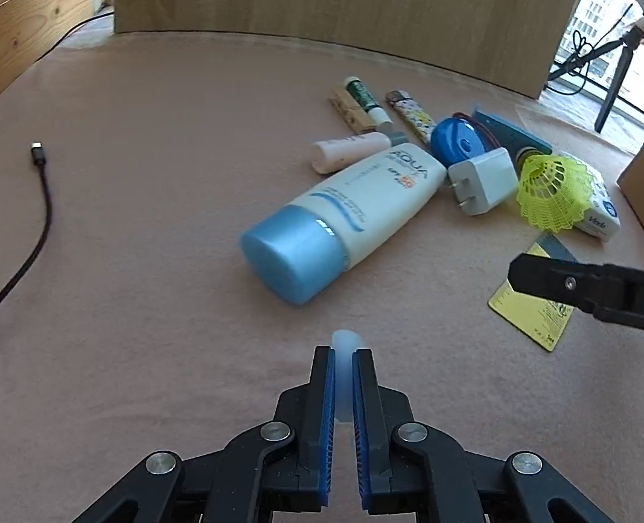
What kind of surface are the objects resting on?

They are resting on a plain, brownish-pink flat surface.

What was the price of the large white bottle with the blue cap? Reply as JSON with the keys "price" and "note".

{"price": null, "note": "The photo can't show what the bottle cost."}

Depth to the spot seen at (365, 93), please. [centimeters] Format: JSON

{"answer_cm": 27.5}

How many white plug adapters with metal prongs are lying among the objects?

There is one white plug adapter.

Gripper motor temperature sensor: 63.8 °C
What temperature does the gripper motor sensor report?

63.8 °C

